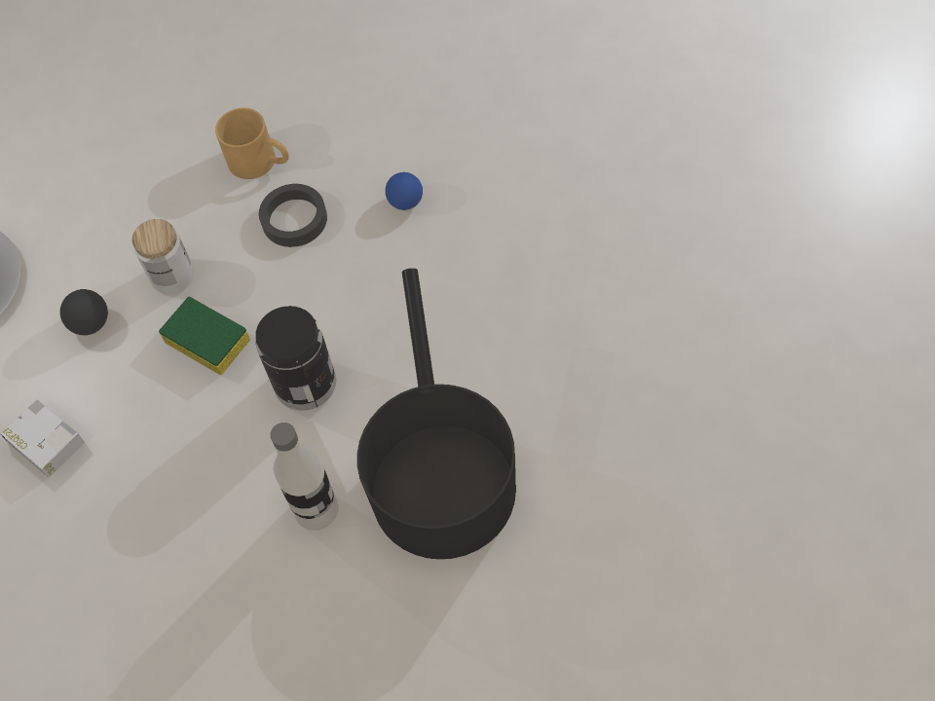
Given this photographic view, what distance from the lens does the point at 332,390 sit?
181.0 cm

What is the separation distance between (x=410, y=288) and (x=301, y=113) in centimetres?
49.2

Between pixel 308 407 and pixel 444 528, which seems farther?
pixel 308 407

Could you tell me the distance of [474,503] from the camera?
67.68 inches

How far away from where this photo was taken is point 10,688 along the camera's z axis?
5.393ft

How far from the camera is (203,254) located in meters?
1.95

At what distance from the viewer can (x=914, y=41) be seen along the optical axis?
206.0cm

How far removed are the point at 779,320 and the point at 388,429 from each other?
57.3cm

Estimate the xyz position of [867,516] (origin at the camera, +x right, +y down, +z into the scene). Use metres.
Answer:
(0.515, 0.214, 1.677)

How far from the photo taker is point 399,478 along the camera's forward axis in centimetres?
174.5

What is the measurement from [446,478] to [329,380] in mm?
212

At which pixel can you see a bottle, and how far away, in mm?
[303,479], 1594 mm

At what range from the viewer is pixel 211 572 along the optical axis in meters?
1.70

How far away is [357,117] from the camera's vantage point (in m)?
2.06

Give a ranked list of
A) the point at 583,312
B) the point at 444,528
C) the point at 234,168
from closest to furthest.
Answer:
the point at 444,528
the point at 583,312
the point at 234,168

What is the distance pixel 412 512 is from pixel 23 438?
54.9 centimetres

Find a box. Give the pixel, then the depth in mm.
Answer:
[42,438], 1785 mm

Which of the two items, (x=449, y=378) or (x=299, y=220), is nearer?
(x=449, y=378)

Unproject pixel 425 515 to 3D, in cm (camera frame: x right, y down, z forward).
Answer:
(-5.6, 21.8, 171.6)
